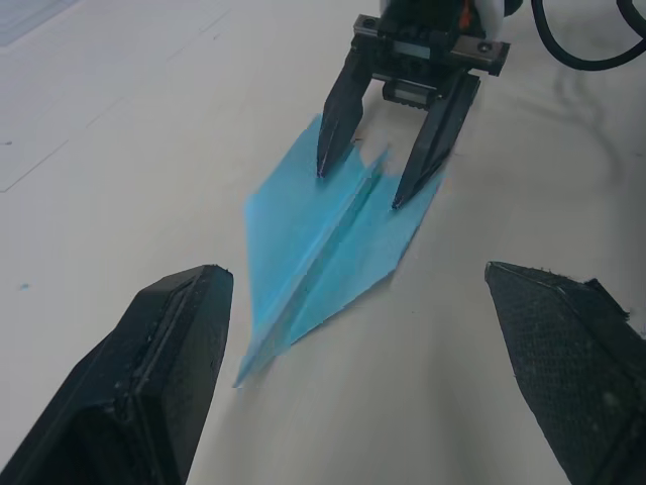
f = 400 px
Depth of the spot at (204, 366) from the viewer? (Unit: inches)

It's 3.0 inches away.

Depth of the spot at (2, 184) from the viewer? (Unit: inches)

It's 11.7 inches away.

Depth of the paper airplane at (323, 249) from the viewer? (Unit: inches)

It's 8.1 inches away.

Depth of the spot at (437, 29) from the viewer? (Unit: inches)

It's 7.4 inches away.

